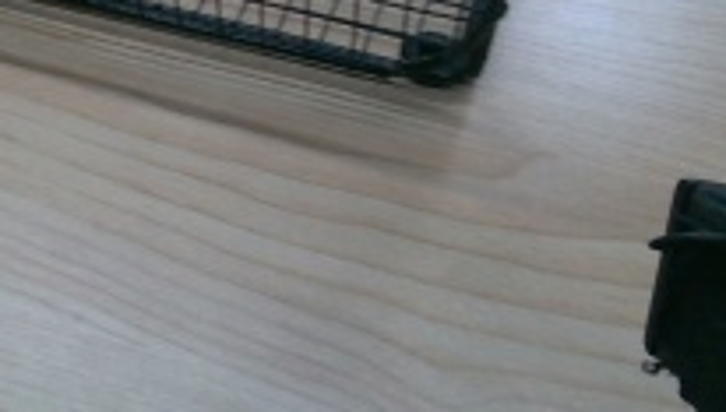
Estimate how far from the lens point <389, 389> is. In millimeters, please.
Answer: 168 mm
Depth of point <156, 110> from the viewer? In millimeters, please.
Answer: 208 mm
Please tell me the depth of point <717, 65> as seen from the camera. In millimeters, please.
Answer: 235 mm
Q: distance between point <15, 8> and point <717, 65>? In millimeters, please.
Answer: 210 mm
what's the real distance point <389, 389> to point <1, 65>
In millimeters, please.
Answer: 145 mm
